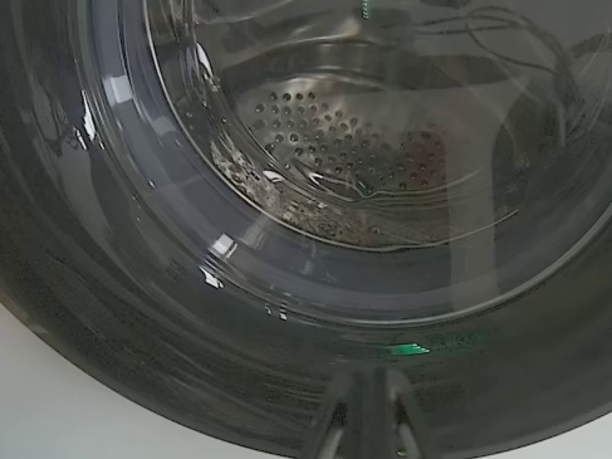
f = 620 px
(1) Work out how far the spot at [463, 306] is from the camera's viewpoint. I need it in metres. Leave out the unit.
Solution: 0.398
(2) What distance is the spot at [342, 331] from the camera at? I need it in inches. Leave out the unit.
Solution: 16.6
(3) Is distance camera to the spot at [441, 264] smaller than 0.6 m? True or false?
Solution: true
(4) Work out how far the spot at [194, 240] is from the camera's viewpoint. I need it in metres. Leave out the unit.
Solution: 0.411
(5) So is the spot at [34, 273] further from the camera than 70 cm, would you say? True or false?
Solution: false
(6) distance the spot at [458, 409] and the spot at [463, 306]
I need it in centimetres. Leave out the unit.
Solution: 6.9
